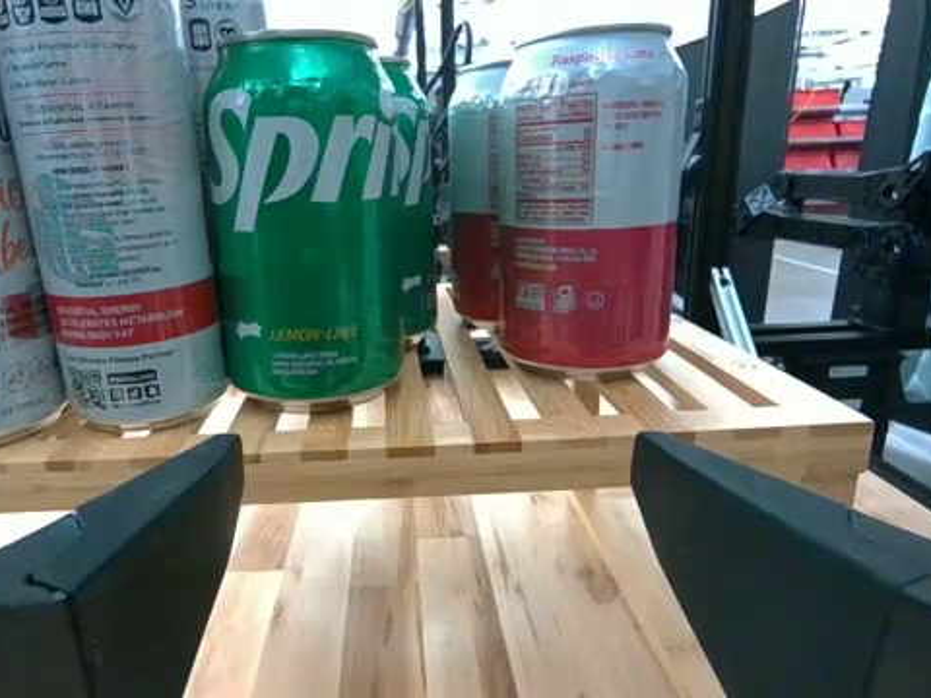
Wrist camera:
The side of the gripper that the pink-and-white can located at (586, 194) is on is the right.
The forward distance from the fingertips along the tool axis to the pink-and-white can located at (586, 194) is 12 centimeters.
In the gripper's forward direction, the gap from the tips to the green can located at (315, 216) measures 10 centimeters.
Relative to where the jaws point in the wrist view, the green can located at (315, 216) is 3 centimeters up.
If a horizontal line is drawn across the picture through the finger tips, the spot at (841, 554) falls below it.
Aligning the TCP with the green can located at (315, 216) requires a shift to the left.
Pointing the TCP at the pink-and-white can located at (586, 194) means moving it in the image up.
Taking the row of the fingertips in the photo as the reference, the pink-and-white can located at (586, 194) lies above it.
